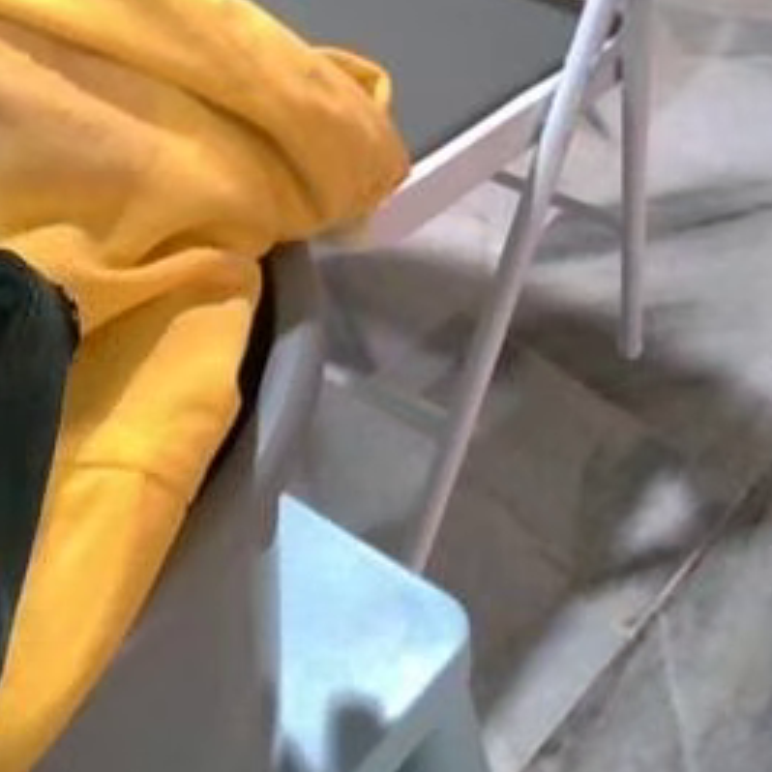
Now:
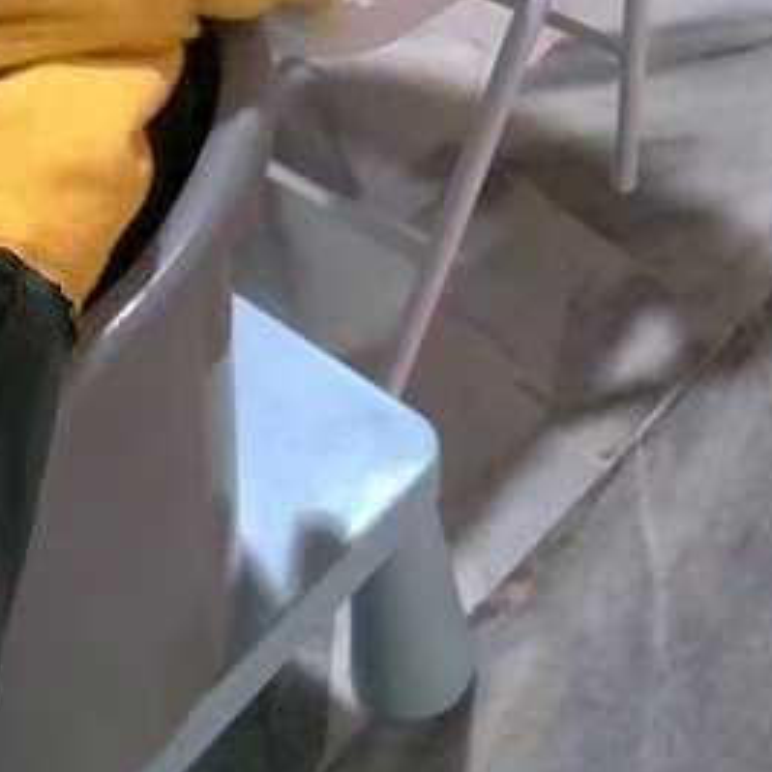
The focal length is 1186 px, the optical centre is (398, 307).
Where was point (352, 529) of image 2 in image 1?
[390, 711]
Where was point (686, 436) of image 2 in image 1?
[707, 601]
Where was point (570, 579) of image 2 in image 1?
[600, 752]
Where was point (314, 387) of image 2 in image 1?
[345, 570]
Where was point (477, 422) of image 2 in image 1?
[499, 594]
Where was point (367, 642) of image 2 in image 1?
out of view
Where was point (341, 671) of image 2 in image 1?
out of view
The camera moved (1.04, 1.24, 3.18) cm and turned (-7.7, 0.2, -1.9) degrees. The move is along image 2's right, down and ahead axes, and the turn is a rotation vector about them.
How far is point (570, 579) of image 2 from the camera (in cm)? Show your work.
In image 1: (600, 752)
Lens distortion: small
With the camera's turn undone = (600, 752) rotated by (7.7, -0.2, 1.9) degrees = (576, 584)
Shift in x = 576 - 570 = 6 px, too small to triangulate
Depth by eye ≈ 87.3 cm
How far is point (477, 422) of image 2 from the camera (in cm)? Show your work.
In image 1: (499, 594)
Lens distortion: small
With the camera's turn undone = (499, 594) rotated by (7.7, -0.2, 1.9) degrees = (486, 433)
Shift in y = 433 - 422 = 11 px
Pixels from centre = 433 - 307 = 126 px
Depth = (focal length × move down - pixels from centre × move ahead) / shift = (1186 × 1.24 - 126 × 3.18) / 11 = (1470.64 - 400.68) / 11 = 1069.96 / 11 = 97.3 cm
